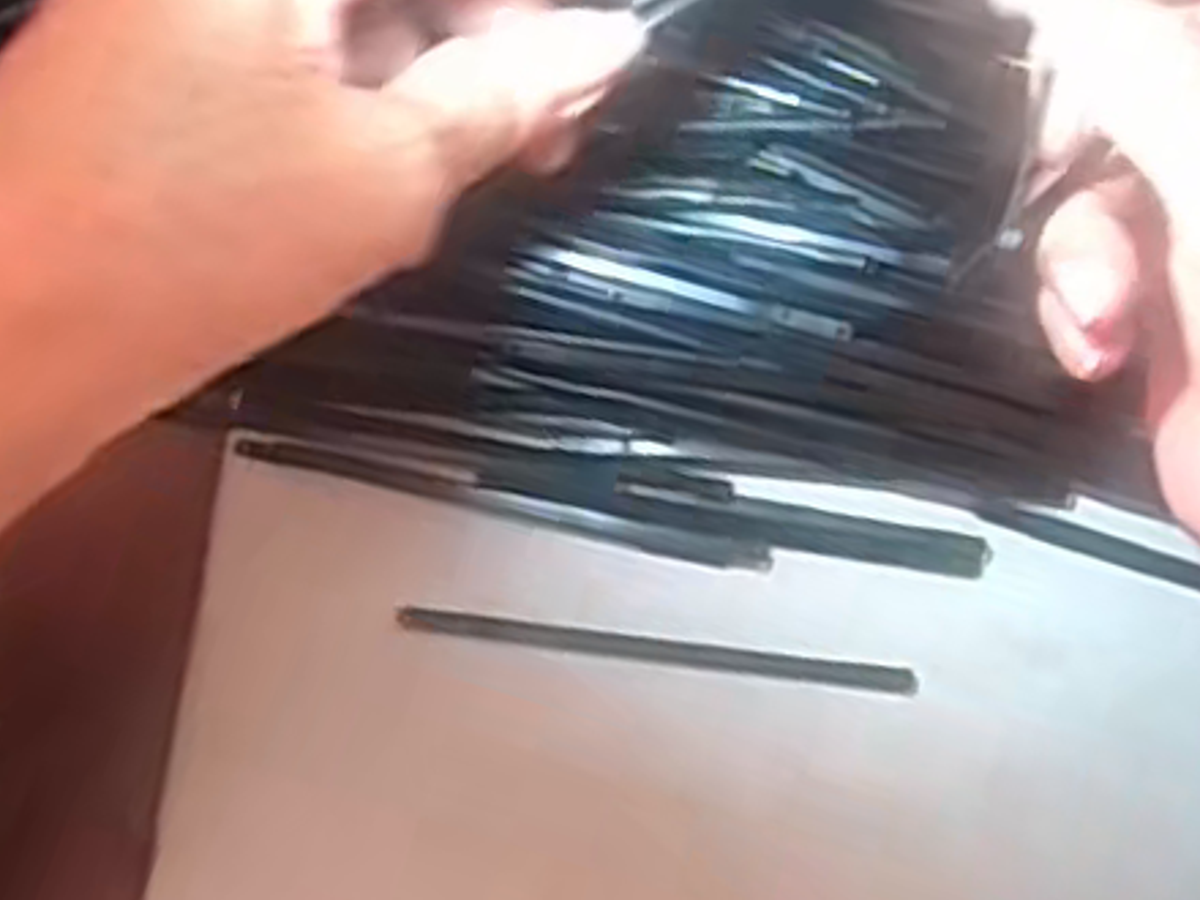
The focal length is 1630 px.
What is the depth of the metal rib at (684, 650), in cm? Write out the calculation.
Endpoints: (394, 620), (916, 686)
Real size: about 10.3 cm
Size in the image = sqrt((916 - 394)^2 + (686 - 620)^2) = 526 px
Distance from the camera = focal length * real size / size in the image = 1630 * 10.3 / 526 = 31.9 cm
